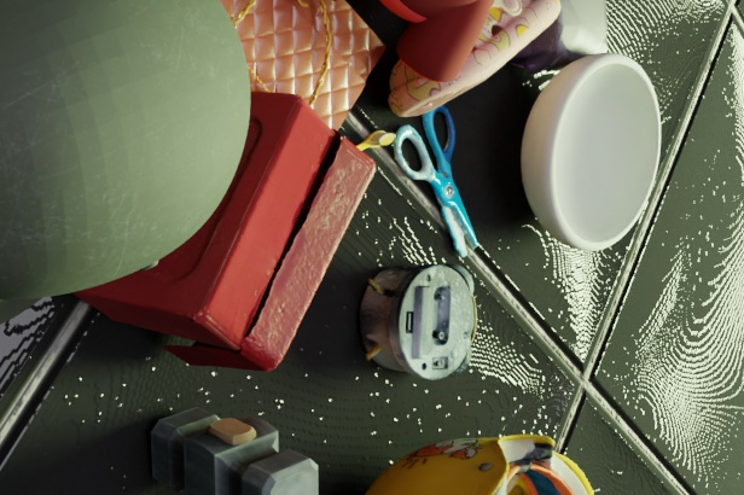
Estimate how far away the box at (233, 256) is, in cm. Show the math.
Edges: (348, 139), (168, 348)
True span parallel to the image plane ≈ 17.1 cm
Apparent span = √((348 − 168)² + (348 − 139)²) = 276 px
Focal length ≈ 1110 px
Depth = focal length × true span / apparent span = 1110 × 17.1 / 276 = 68.8 cm
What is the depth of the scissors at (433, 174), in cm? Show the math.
Edges: (432, 110), (461, 258)
True span parallel to the image plane ≈ 12.6 cm
Apparent span = √((461 − 432)² + (258 − 110)²) = 151 px
Depth = focal length × true span / apparent span = 1110 × 12.6 / 151 = 92.6 cm
